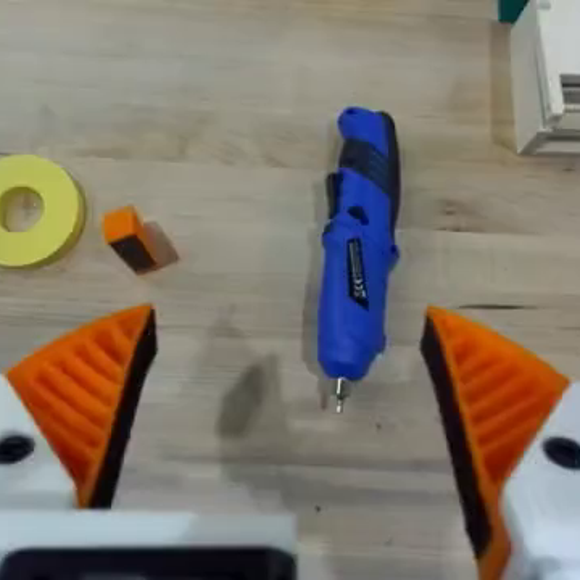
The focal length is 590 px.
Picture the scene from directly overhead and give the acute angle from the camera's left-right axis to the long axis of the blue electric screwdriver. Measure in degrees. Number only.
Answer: 85
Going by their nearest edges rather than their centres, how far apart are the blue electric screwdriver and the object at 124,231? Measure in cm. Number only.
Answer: 12
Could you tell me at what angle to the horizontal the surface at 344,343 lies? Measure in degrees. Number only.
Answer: 13
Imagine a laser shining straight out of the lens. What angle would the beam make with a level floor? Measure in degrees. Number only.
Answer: 78
